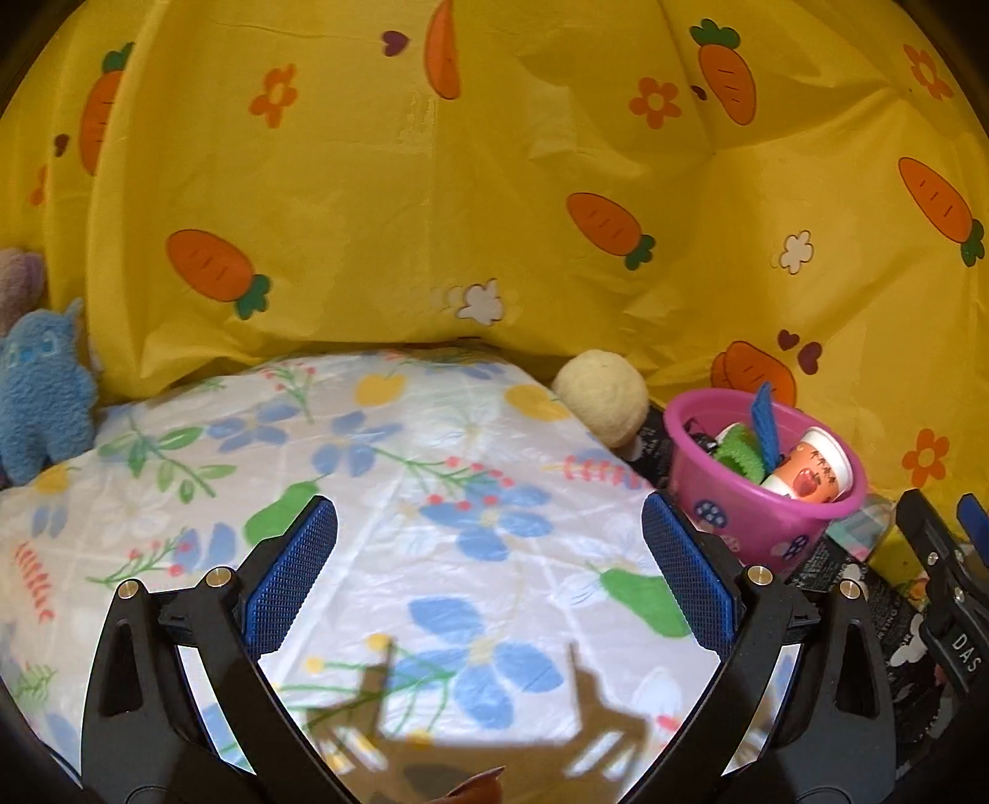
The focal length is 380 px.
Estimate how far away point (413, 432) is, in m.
0.376
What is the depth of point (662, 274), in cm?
57.5
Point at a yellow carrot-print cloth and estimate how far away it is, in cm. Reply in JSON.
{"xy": [740, 193], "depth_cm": 43.9}
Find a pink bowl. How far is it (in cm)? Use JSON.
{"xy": [767, 529], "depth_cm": 23.4}
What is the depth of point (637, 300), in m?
0.601
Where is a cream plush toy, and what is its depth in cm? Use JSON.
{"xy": [602, 389], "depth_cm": 48.2}
